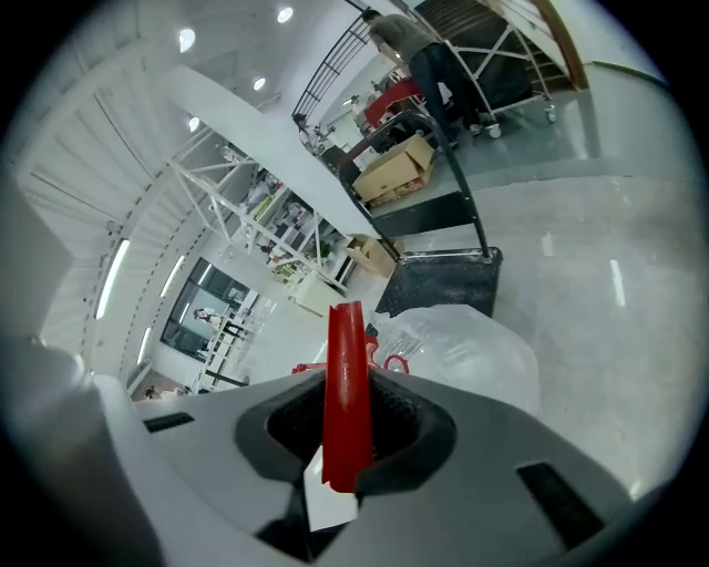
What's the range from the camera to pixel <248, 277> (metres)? ~5.240 metres.
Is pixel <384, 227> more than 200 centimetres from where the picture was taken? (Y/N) N.
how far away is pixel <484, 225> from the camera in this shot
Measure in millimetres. ~847 millimetres.
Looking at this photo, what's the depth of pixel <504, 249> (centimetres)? ~72.7 centimetres.
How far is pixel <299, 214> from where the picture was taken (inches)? ~120.3 inches.
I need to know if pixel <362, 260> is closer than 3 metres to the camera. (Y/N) Y.
